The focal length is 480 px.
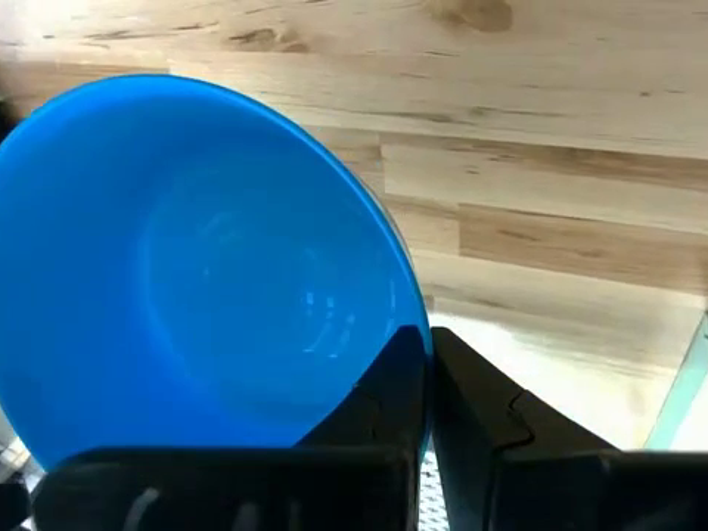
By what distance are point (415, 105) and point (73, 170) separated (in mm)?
195

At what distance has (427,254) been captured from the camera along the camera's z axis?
13.65 inches

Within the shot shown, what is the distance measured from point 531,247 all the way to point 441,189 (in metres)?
0.07

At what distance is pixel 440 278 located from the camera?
35.6cm

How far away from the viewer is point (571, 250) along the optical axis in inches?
11.56

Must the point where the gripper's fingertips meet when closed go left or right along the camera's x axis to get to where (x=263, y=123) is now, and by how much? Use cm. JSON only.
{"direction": "left", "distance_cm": 4.1}

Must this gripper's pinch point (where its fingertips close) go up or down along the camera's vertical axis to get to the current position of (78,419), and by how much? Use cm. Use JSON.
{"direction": "down", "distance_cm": 2.6}

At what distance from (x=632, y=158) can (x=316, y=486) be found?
0.27m

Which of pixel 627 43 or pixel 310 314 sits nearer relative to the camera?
pixel 310 314

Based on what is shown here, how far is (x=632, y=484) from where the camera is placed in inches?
1.33

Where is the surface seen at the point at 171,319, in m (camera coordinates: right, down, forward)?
(-0.060, 0.018, 0.163)

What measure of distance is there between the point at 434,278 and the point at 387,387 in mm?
290

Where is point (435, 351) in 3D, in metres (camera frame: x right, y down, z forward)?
(0.016, 0.017, 0.091)

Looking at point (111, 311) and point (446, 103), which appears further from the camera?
point (446, 103)

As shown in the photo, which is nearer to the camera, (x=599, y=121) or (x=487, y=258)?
(x=599, y=121)

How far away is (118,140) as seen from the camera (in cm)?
13.0

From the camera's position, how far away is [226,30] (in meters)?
0.30

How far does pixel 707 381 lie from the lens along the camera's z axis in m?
0.31

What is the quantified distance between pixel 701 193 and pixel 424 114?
157mm

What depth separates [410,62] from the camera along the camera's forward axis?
26.3 centimetres

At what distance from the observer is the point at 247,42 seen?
29.9cm

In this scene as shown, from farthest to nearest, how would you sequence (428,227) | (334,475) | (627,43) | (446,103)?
(428,227) → (446,103) → (627,43) → (334,475)

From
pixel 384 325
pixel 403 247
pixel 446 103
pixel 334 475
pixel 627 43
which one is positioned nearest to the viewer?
pixel 334 475

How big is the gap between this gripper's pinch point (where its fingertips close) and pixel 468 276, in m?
0.24

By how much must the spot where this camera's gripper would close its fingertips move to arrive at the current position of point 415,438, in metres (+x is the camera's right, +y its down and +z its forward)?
(-0.010, 0.002, -0.047)

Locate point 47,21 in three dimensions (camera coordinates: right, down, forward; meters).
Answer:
(-0.220, -0.176, 0.359)
